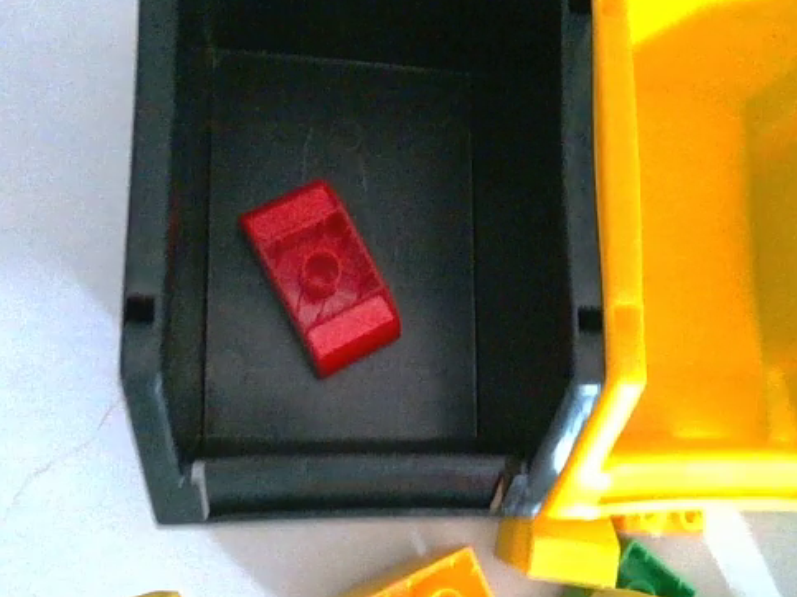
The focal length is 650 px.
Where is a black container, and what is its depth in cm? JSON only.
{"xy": [418, 99], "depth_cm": 24.7}
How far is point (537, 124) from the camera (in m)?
0.190
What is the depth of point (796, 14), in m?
0.217
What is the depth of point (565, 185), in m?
0.172
